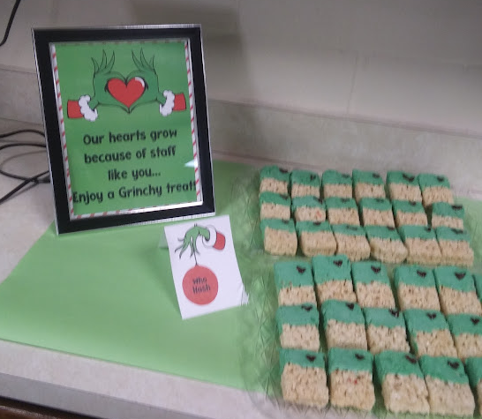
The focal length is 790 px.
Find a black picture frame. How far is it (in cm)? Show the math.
Position in the image: (56, 134)
Edges: (101, 28), (145, 222)
Apparent span = √((145 - 101)² + (222 - 28)²) = 199 px
Real span ≈ 26.4 cm
Distance = focal length × real span / apparent span = 790 × 26.4 / 199 = 104.8 cm
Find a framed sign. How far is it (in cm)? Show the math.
Position in the image: (124, 124)
Edges: (107, 27), (142, 221)
Apparent span = √((142 - 107)² + (221 - 27)²) = 197 px
Real span ≈ 26.5 cm
Distance = focal length × real span / apparent span = 790 × 26.5 / 197 = 106.3 cm
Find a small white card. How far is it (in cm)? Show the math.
Position in the image: (205, 266)
Edges: (196, 220), (213, 311)
Apparent span = √((213 - 196)² + (311 - 220)²) = 93 px
Real span ≈ 11.8 cm
Distance = focal length × real span / apparent span = 790 × 11.8 / 93 = 100.2 cm
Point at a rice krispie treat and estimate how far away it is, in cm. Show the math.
Position in the image: (351, 378)
Edges: (344, 348), (358, 408)
Apparent span = √((358 - 344)² + (408 - 348)²) = 62 px
Real span ≈ 7.0 cm
Distance = focal length × real span / apparent span = 790 × 7.0 / 62 = 89.2 cm
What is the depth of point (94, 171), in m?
1.063
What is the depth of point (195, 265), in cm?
99.0
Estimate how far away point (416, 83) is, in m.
1.177
